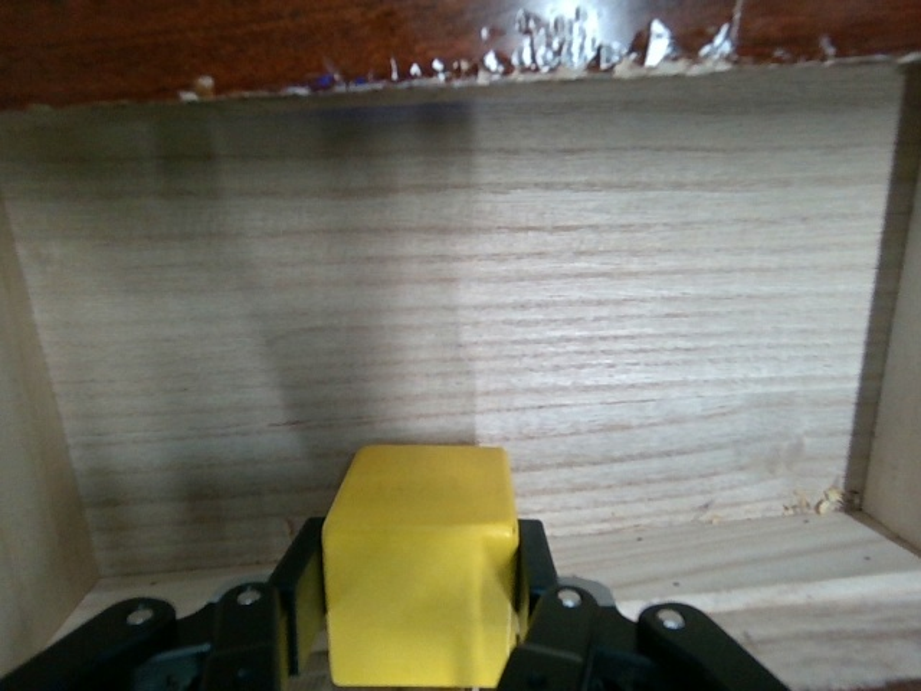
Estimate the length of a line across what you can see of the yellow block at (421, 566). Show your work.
Real span ~ 4.6 cm
Endpoints: (324, 566), (514, 566)
Span in the image = 514 - 324 = 190 px
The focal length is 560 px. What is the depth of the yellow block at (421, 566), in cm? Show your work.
Depth = focal length * real span / span in the image = 560 * 4.6 / 190 = 13.6 cm
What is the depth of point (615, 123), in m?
0.180
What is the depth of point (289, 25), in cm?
8.9
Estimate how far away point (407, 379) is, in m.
0.194
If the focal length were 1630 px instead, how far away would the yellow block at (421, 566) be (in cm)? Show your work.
Depth = focal length * real span / span in the image = 1630 * 4.6 / 190 = 39.5 cm
